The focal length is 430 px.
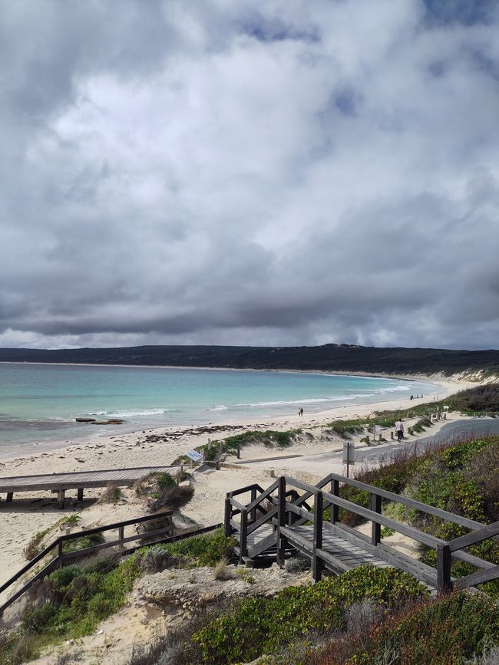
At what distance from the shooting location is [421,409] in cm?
3800

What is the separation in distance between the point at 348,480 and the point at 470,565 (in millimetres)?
1919

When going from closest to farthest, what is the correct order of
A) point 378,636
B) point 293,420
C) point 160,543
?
point 378,636 → point 160,543 → point 293,420

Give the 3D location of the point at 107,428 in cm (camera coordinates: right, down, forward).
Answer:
(-1145, 775, 3444)

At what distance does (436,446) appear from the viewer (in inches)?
586

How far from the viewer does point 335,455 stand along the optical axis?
69.3ft

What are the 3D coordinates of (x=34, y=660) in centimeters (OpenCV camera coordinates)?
(-282, 429, 558)

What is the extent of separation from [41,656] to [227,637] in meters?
3.06

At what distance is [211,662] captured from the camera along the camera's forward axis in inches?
163

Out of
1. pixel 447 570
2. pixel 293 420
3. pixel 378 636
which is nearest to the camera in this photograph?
pixel 378 636

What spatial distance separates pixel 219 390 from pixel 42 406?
33677 mm

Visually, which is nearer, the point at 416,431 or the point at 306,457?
the point at 306,457

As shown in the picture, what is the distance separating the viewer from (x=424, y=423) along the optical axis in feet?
97.2

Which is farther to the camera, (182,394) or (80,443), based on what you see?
(182,394)

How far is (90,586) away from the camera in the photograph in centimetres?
741

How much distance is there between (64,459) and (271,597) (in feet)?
67.8

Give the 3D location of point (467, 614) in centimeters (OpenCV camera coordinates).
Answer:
(186, 240, 363)

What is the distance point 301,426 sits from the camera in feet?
107

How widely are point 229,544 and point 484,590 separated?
169 inches

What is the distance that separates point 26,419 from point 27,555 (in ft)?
101

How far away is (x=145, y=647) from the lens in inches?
208

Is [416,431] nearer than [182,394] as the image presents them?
Yes

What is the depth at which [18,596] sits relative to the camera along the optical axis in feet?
23.7
